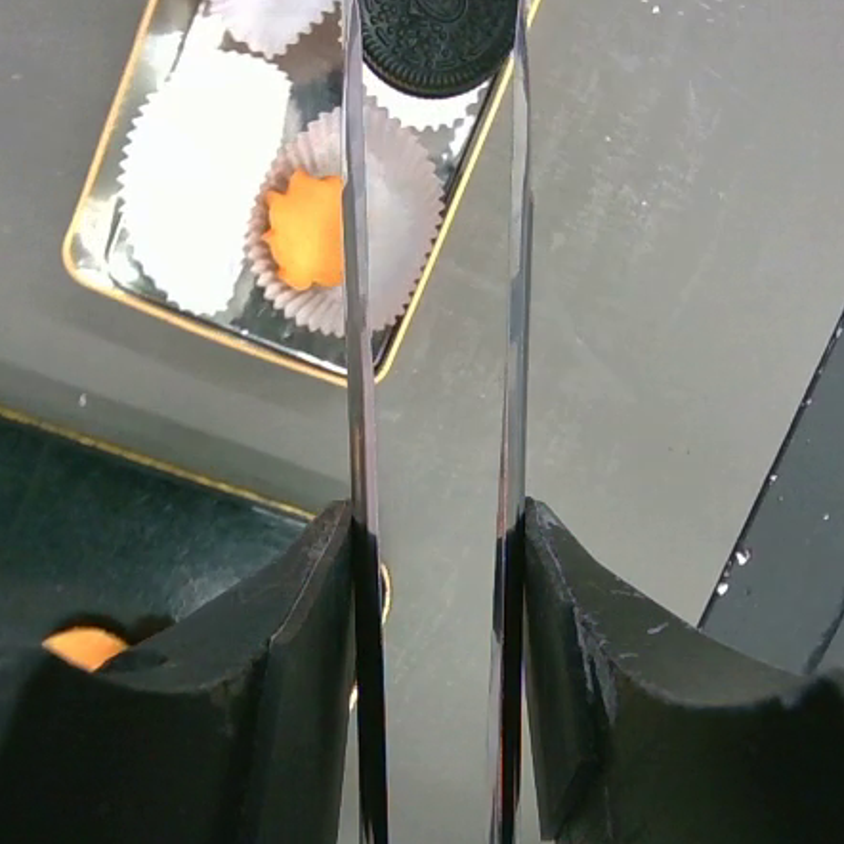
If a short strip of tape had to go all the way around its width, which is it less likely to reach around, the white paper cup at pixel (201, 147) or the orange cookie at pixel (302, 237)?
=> the white paper cup
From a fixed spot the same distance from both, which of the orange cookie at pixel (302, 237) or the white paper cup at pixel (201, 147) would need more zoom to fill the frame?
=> the orange cookie
